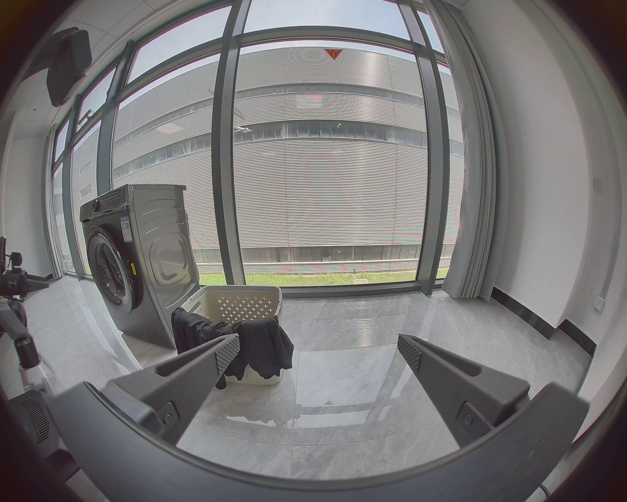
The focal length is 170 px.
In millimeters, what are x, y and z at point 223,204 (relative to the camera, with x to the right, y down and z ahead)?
(-559, -289, 950)

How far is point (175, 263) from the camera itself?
29.10 inches

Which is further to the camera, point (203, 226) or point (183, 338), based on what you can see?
point (203, 226)

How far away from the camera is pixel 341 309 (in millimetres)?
1089

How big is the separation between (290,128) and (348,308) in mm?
1249

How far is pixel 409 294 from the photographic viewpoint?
1.206 m

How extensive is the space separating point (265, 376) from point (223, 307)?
0.378 metres

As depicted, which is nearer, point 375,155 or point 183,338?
point 183,338

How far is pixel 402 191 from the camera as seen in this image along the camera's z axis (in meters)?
1.099

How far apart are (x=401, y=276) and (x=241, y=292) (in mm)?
1206

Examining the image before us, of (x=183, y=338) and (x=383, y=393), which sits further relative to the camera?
(x=383, y=393)

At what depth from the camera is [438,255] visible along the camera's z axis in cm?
107.2

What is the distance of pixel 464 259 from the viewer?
3.178ft

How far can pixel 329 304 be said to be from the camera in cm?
114.3

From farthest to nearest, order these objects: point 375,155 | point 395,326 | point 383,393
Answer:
point 375,155, point 395,326, point 383,393

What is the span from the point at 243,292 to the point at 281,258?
550 millimetres

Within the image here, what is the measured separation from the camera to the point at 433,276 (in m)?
1.121

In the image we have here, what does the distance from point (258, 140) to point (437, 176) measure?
1246mm

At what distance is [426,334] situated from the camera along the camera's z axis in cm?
79.3

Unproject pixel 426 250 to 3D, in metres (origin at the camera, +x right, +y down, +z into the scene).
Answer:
(0.866, -0.008, 1.165)

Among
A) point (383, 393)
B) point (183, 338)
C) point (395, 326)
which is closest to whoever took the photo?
point (183, 338)

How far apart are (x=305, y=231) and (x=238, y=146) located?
75.3cm

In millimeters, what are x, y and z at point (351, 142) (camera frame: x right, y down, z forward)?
(247, -716, 996)
